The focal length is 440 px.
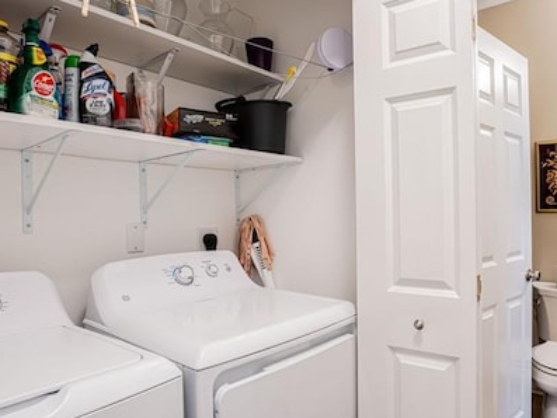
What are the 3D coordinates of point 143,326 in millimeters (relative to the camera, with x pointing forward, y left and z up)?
(1294, 386, -338)

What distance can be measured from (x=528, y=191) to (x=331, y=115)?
4.03 ft

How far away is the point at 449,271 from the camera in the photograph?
136 centimetres

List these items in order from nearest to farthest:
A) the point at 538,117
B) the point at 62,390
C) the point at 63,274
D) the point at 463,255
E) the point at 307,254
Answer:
the point at 62,390 < the point at 463,255 < the point at 63,274 < the point at 307,254 < the point at 538,117

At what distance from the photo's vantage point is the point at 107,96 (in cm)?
137

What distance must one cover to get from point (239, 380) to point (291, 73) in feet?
3.98

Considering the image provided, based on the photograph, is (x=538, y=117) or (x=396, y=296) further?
(x=538, y=117)

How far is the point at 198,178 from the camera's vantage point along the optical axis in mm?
2028

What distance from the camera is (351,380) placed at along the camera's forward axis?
5.09 feet

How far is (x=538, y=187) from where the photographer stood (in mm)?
2879

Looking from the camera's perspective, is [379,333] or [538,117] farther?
[538,117]

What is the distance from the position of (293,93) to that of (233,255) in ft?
2.56

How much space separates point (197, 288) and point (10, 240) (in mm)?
633

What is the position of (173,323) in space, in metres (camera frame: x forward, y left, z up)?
(1.32, 0.31, -0.34)

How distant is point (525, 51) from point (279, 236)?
222cm

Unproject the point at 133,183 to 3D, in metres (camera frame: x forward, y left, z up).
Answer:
(1.80, 0.58, 0.10)

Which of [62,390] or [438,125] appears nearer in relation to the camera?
[62,390]

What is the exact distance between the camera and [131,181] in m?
1.80

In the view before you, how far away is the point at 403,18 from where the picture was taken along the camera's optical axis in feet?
4.72

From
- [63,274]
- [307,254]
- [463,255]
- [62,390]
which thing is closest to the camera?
[62,390]

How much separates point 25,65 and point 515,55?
2166mm

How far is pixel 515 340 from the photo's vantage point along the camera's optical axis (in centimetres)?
211

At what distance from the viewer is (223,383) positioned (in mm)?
1166
